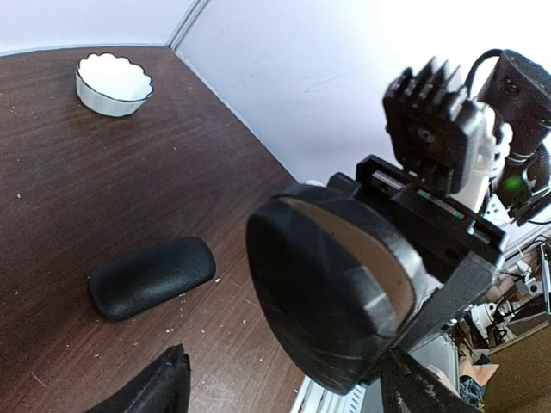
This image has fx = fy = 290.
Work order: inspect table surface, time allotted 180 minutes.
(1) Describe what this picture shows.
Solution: A robot gripper holds a dark, rounded object with a brown strip over a dark wooden table that has a black case and a white scalloped bowl on it, with other robot equipment in the background.
(2) Where along the depth axis is pixel x=83, y=190, counting from the camera (cm)?
Solution: Pixel x=83, y=190 sits 29.7 cm from the camera.
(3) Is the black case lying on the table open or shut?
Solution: Shut
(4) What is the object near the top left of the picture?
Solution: A white scalloped bowl
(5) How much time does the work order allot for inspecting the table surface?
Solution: The work order allots 180 minutes.
(6) Please identify which of pixel x=192, y=259 and pixel x=271, y=10 is nearest the camera.
Solution: From the camera's viewpoint, the closer of pixel x=192, y=259 and pixel x=271, y=10 is pixel x=192, y=259.
(7) What is the distance between the camera and the black case near x=331, y=292 (cm)?
Solution: The distance between the lens and the black case near x=331, y=292 is 7.0 cm.
(8) What distance separates pixel x=469, y=298 from the camera (cm)?
Solution: Pixel x=469, y=298 has a depth from the camera of 10.9 cm.
